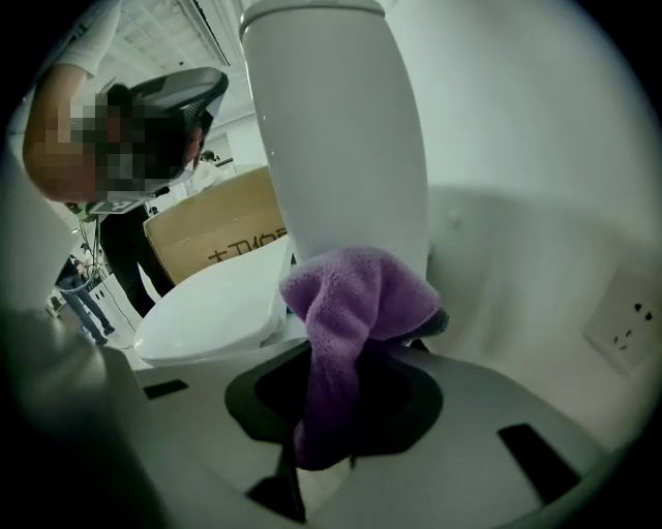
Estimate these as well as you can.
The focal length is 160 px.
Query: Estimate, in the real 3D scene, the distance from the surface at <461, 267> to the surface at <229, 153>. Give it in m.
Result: approx. 4.516 meters
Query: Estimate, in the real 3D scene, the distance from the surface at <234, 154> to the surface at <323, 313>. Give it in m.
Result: approx. 4.258 meters
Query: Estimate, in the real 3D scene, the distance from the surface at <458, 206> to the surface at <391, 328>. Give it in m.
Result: approx. 0.233 meters
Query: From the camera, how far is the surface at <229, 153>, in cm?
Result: approx. 283.2 centimeters
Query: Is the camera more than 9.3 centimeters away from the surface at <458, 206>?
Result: yep
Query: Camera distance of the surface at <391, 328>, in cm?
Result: approx. 9.5 centimeters
